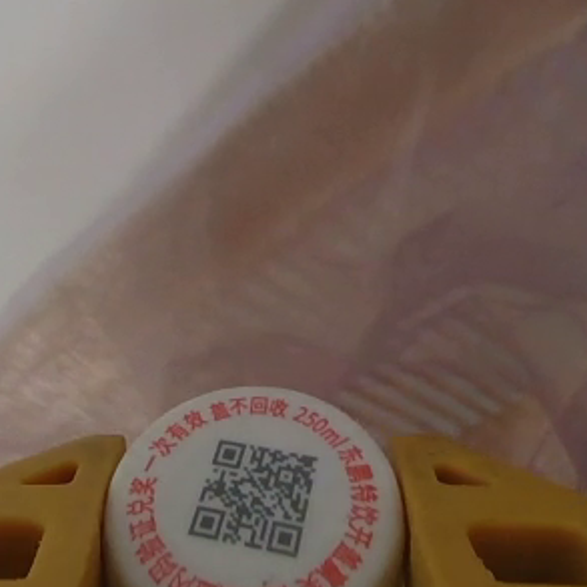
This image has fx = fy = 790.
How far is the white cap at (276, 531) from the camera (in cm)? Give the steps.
Actual size ≈ 2.7 cm
Endpoints: (105, 531), (403, 531)
Size in the image = 403 - 105 = 298 px
Depth = focal length * actual size / size in the image = 790 * 2.7 / 298 = 7.2 cm
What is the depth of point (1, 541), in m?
0.069
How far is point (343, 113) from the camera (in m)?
0.110
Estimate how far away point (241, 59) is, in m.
0.313
